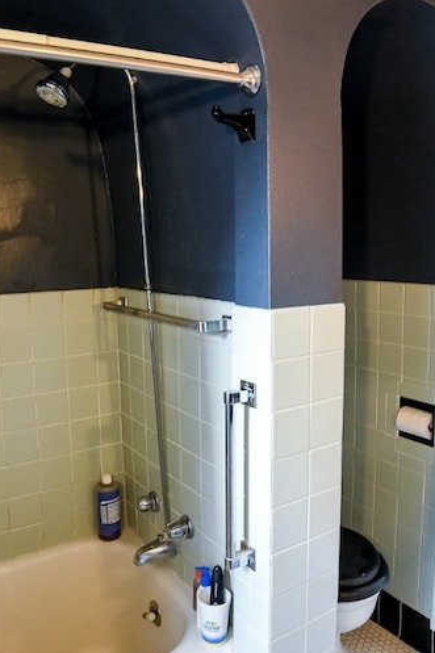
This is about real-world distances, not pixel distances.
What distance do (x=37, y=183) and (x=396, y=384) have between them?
1450 millimetres

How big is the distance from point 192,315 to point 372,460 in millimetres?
1005

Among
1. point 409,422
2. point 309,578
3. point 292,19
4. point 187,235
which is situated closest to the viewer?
point 292,19

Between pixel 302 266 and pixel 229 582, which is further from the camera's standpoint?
pixel 229 582

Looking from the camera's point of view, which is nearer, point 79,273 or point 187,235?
point 187,235

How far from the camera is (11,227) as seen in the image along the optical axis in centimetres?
171

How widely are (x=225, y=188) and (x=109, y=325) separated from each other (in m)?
0.81

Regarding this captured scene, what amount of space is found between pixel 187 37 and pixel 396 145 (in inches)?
34.2

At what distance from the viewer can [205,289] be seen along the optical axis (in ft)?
4.82

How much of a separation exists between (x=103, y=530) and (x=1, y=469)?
17.1 inches

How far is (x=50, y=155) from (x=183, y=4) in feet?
2.59

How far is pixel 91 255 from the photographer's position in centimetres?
188

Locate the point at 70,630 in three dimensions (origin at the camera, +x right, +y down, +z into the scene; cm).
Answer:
(-52, 107, 185)

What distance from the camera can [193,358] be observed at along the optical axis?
1515 mm

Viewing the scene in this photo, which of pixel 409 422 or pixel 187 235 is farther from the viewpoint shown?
pixel 409 422

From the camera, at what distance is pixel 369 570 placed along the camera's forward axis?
1691 mm

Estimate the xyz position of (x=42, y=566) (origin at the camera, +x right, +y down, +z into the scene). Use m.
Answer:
(-0.62, 0.84, 1.83)

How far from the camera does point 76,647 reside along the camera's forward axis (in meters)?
1.85

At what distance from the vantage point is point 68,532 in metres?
1.93

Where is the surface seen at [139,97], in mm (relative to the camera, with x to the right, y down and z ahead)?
(-236, -691, 1546)

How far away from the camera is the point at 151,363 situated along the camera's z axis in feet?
5.53

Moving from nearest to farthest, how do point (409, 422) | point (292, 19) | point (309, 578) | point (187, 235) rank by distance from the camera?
point (292, 19) → point (309, 578) → point (187, 235) → point (409, 422)

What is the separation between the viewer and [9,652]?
175 cm
